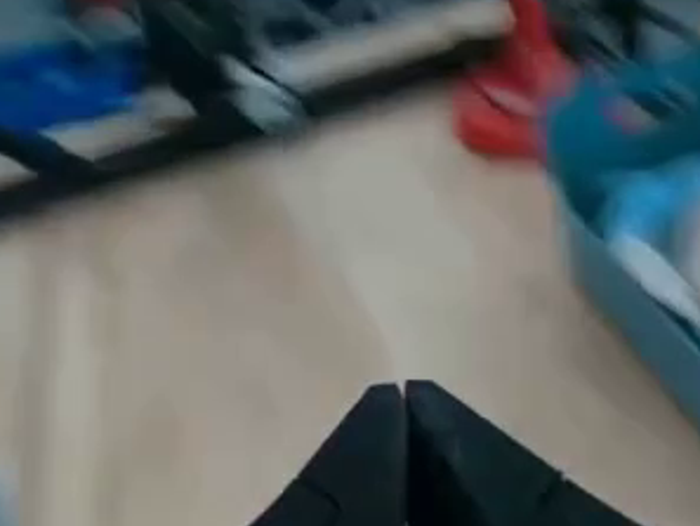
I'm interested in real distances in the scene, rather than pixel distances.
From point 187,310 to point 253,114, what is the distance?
26.3 centimetres

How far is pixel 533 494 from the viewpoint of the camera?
0.229 ft

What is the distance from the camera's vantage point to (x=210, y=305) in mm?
594

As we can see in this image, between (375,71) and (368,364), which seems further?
(375,71)

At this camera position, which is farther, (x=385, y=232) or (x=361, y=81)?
(x=361, y=81)

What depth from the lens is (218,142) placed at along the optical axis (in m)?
0.779

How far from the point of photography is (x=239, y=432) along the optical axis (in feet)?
1.589

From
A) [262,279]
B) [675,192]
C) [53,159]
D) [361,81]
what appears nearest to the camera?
[675,192]

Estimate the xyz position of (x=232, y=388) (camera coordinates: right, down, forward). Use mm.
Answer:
(-81, 86, 516)

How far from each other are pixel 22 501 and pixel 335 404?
0.208 metres

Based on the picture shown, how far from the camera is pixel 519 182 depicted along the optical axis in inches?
25.37

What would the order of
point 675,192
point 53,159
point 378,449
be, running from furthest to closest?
1. point 53,159
2. point 675,192
3. point 378,449

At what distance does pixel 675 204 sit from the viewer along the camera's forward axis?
1.559ft

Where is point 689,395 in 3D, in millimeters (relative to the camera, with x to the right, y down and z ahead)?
(172, 68, 391)

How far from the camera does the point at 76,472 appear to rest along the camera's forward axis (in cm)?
48.2

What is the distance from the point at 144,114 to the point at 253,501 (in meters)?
0.546

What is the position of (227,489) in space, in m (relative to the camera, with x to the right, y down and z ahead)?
(-0.074, 0.136, 0.451)

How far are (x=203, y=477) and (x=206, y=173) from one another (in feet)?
1.235

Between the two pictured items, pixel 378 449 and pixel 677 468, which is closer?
pixel 378 449

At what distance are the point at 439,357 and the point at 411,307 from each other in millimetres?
55

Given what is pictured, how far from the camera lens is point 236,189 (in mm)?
724

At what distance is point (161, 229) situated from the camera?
696 millimetres

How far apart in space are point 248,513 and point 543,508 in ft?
1.295
